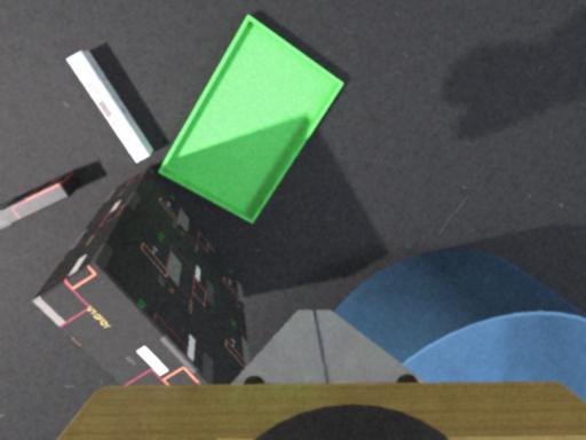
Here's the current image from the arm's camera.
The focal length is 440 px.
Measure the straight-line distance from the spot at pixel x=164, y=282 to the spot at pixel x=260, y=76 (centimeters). 14.6 cm
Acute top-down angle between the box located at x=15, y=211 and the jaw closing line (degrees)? 24 deg
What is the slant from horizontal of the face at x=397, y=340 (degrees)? 89 deg
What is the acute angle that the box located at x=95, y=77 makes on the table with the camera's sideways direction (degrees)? 63 deg
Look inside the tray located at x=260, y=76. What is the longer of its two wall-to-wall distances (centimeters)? 10.6 cm
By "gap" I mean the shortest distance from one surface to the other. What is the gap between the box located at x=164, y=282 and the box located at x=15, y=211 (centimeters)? 1.9 cm
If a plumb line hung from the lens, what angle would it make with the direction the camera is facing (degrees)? 23 deg
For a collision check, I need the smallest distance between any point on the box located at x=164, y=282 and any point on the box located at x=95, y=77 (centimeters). 0.8 cm
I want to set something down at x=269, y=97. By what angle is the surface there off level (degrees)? 0 deg
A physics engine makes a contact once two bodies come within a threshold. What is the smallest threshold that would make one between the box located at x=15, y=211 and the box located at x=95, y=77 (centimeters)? 4.1 cm
